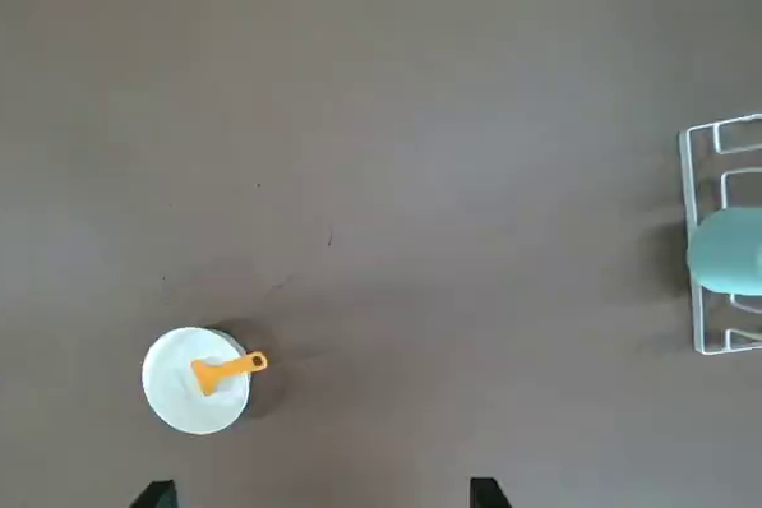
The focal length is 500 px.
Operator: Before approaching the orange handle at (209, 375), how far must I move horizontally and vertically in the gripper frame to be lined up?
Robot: 15.5 cm left, then 6.7 cm down.
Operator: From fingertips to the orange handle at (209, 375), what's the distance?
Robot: 42.6 cm.
